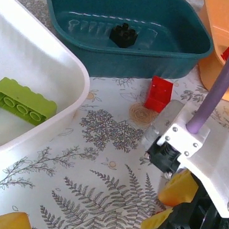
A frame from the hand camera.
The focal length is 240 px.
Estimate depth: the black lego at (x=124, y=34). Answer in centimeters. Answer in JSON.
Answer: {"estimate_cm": 38.0}
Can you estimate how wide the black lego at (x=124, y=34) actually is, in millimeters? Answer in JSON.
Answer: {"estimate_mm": 41}
